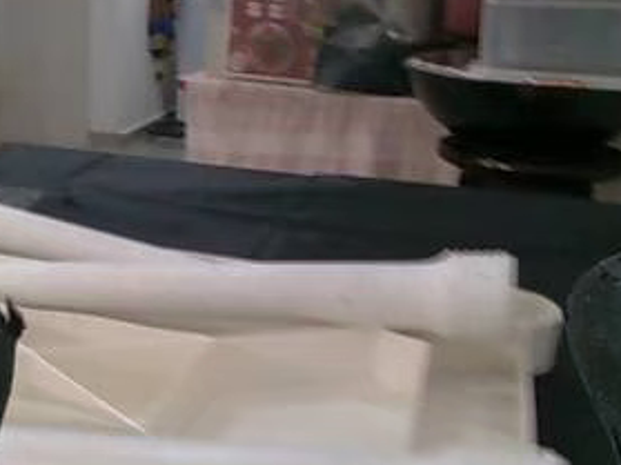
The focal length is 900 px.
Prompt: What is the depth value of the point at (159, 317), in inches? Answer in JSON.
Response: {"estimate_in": 20.3}

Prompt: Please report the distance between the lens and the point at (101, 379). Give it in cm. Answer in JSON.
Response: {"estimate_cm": 45.8}

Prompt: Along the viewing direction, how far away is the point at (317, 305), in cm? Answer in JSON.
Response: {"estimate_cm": 49.3}

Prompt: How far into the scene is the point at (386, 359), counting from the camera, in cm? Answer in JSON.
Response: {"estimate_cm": 49.4}

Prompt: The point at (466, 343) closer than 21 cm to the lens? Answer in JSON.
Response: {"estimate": false}

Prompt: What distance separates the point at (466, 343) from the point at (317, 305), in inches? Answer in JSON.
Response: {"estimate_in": 3.2}

